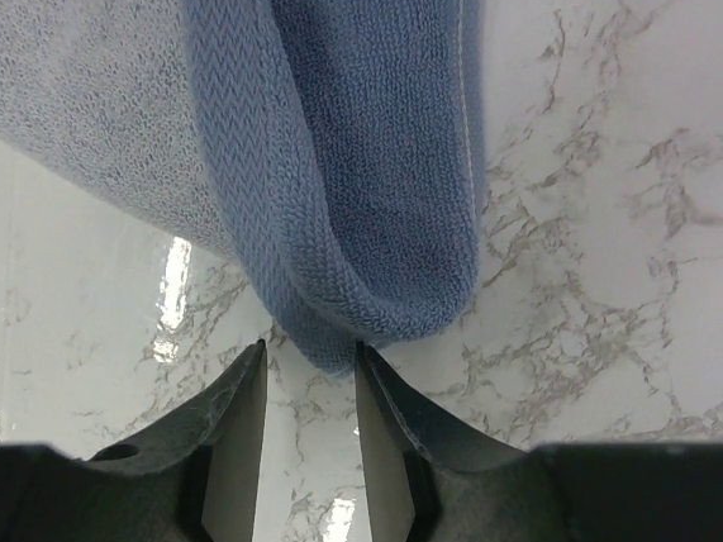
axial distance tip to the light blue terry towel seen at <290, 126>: 1.9 centimetres.
